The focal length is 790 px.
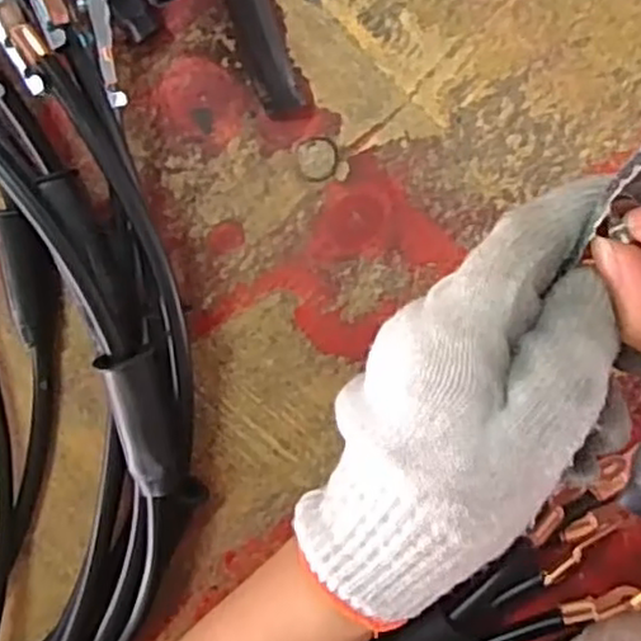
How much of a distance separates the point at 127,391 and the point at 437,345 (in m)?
0.138

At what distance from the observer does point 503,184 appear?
0.344 metres

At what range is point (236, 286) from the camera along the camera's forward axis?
356 mm

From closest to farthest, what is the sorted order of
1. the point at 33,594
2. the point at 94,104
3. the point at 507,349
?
the point at 507,349
the point at 94,104
the point at 33,594

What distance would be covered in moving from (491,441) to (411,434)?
2.2 cm

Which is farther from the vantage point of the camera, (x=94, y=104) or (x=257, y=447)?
(x=257, y=447)

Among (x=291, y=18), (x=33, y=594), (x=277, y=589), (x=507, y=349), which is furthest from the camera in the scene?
(x=33, y=594)

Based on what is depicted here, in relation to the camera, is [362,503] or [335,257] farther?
[335,257]

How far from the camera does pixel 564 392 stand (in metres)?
0.222

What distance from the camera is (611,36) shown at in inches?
13.08

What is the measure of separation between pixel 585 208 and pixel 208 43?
0.188 metres

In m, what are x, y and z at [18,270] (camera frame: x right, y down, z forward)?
(-0.132, -0.022, 0.340)

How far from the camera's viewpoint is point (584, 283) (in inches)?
9.04

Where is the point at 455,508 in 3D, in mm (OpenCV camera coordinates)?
(38, 53, 227)

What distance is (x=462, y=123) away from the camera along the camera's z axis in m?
0.341

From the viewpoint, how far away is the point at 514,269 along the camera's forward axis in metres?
0.229

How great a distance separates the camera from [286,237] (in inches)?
13.85

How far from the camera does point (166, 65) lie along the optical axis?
0.345 metres

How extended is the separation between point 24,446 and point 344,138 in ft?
0.669

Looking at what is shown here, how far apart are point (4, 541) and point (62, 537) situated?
26 mm

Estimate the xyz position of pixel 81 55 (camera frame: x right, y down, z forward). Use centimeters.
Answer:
(-9.4, -10.4, 30.6)

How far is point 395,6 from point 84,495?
0.863 ft
